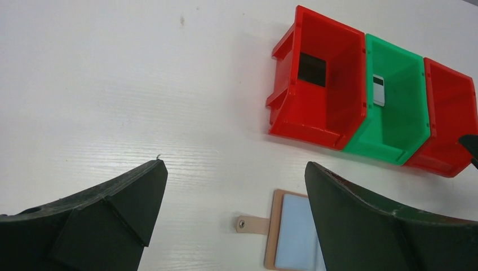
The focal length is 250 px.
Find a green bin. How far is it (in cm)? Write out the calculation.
Location: (392, 132)
Opposite edges: (383, 160), (404, 49)
Size in the image = sqrt((404 - 383)^2 + (160 - 49)^2) = 113 px
Physical size: about 18.2 cm
Distance = focal length * physical size / size in the image = 250 * 18.2 / 113 = 40.3 cm
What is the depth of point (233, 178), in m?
0.330
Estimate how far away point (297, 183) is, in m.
0.360
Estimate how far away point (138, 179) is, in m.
0.112
